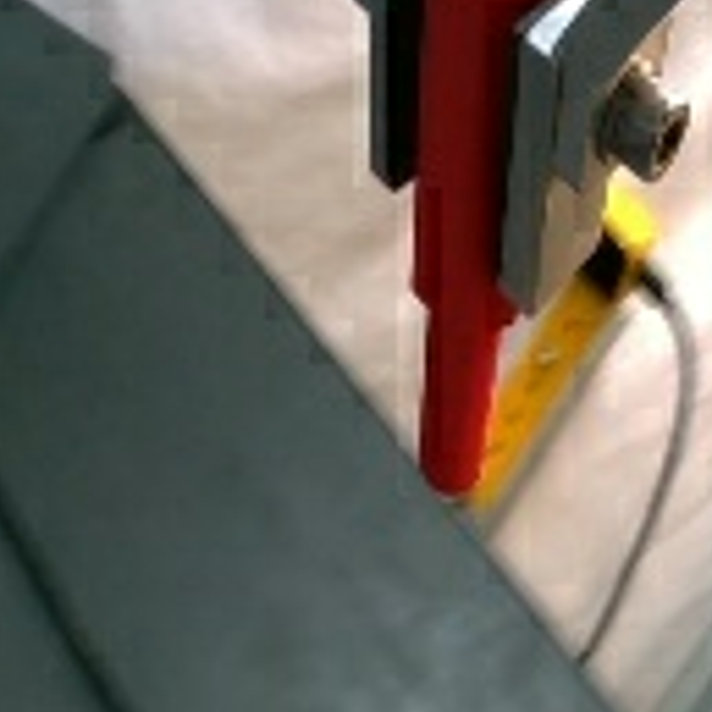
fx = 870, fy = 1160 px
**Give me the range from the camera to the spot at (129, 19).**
695 mm

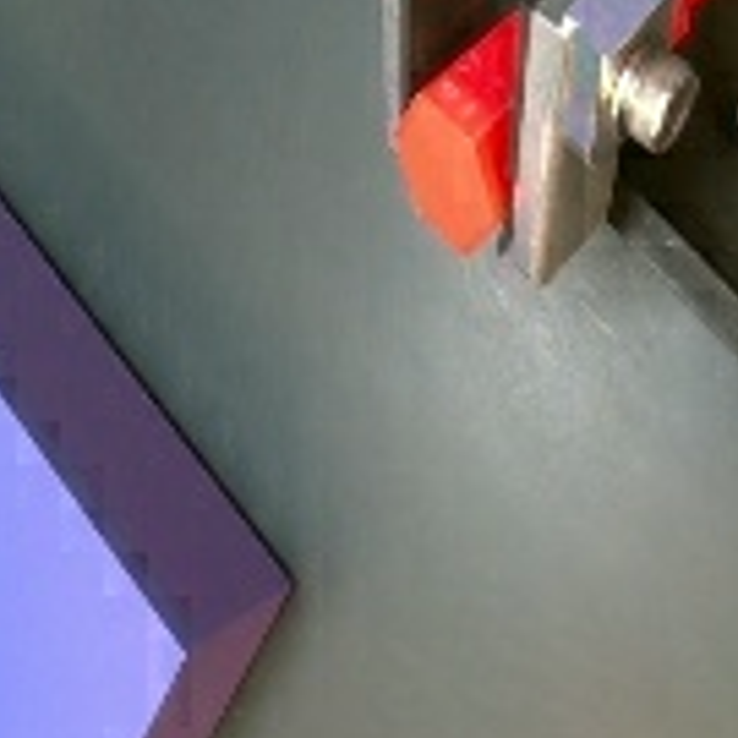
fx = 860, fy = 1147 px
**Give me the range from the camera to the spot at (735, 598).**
201 mm

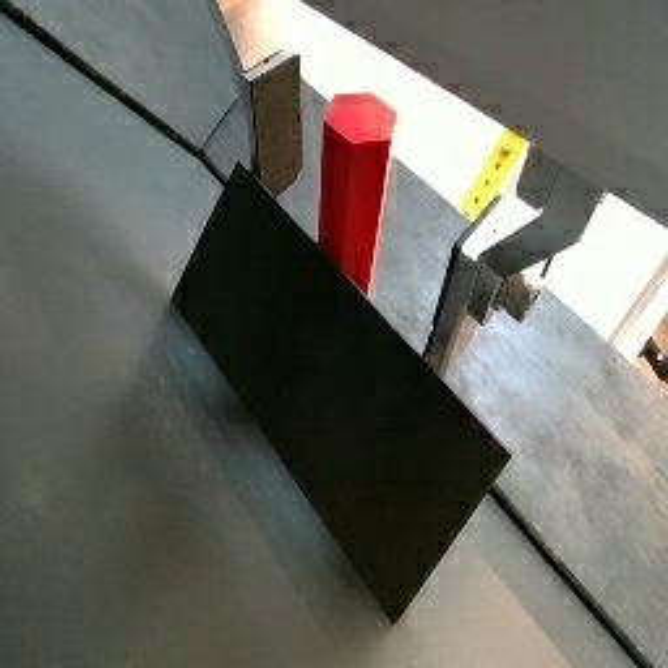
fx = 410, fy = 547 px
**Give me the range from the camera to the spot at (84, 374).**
97 mm

